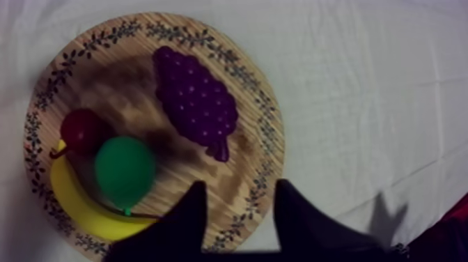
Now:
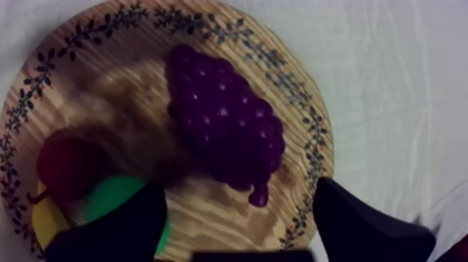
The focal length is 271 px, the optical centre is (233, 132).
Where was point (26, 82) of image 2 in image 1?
[53, 73]
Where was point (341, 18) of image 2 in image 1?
[285, 25]
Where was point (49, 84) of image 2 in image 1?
[71, 75]
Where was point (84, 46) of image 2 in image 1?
[97, 49]
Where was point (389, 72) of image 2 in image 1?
[331, 65]
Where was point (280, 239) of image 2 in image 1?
[245, 198]
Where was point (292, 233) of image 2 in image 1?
[255, 193]
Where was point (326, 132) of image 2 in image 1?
[275, 109]
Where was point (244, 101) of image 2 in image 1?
[206, 81]
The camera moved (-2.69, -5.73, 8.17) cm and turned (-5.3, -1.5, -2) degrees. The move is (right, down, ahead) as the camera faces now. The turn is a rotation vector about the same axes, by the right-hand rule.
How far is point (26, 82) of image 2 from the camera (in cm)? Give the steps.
Match in image 1: (53, 73)
Lens distortion: too large to triangulate
Depth by eye ≈ 17.2 cm
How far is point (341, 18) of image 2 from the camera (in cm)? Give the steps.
Match in image 1: (285, 25)
Lens distortion: too large to triangulate
Depth by eye ≈ 24.7 cm
